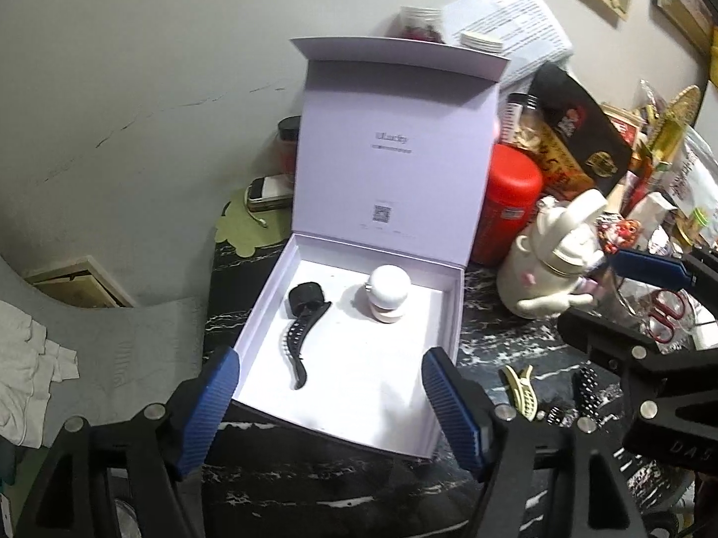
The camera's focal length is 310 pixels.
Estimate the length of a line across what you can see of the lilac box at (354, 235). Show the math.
Physical size ~ 22.6 cm
Edges: (292, 224), (468, 257)
Size in pixels = sqrt((468 - 292)**2 + (257 - 224)**2) = 179 px
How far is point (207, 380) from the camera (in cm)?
8.8
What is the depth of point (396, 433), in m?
0.293
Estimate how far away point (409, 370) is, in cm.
33.6
